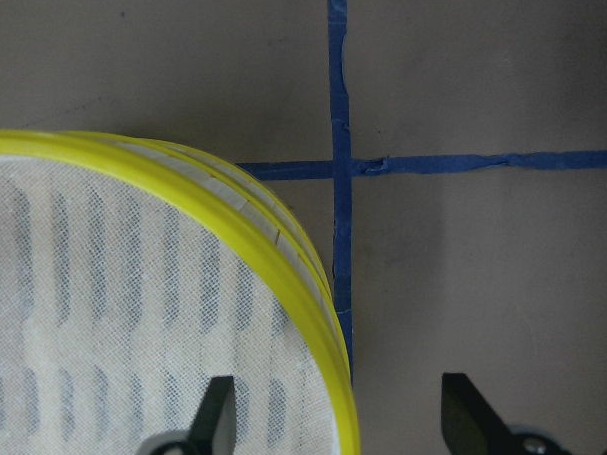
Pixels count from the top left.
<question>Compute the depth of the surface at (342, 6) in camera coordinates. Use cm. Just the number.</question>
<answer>24</answer>
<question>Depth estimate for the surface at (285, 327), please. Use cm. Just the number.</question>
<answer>18</answer>
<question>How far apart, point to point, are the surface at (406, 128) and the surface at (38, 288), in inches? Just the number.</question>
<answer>7</answer>
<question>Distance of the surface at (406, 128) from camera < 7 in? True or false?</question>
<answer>False</answer>
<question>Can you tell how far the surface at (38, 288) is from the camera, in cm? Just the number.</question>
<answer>18</answer>
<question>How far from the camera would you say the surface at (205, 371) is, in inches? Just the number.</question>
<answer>7</answer>
